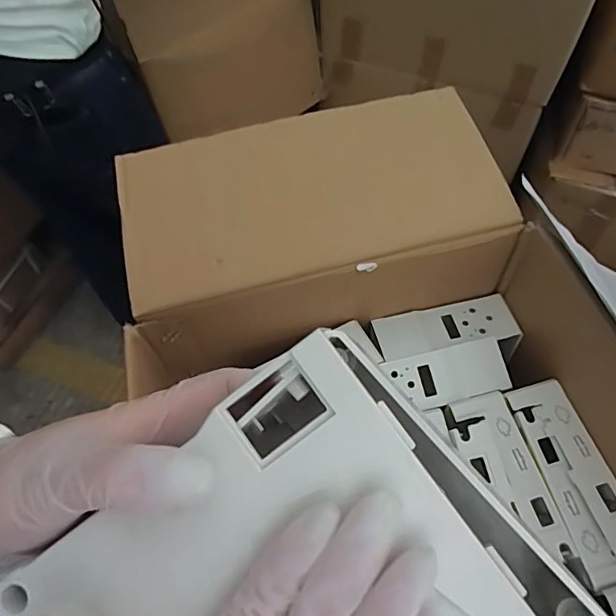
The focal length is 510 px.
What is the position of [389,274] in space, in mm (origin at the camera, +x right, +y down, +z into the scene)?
(76, -31, 450)

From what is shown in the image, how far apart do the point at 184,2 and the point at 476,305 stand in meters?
0.815

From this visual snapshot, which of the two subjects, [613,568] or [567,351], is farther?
[567,351]

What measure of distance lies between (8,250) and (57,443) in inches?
46.33

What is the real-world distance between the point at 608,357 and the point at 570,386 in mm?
47

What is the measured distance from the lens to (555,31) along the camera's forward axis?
100.4 centimetres

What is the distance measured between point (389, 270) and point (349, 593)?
318 mm

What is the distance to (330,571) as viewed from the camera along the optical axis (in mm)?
159

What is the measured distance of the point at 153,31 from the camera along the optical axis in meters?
0.941

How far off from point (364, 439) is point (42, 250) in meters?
1.470

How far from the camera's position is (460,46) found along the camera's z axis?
3.641ft

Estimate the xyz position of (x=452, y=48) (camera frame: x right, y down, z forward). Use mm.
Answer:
(337, -597, 1114)

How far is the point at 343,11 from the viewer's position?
3.934ft

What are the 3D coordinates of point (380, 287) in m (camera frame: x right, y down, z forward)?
(0.069, -0.021, 0.463)

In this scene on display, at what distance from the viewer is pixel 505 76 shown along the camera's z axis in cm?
111.5

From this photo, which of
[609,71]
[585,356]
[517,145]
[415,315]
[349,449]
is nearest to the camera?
[349,449]

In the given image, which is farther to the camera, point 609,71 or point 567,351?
point 609,71

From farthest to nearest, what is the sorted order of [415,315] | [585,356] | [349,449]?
[415,315] > [585,356] > [349,449]

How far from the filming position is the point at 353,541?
15.8cm

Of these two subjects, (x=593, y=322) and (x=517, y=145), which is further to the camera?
(x=517, y=145)

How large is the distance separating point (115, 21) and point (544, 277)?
855 millimetres

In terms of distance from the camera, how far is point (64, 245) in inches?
54.63

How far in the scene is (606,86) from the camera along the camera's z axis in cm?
105.6
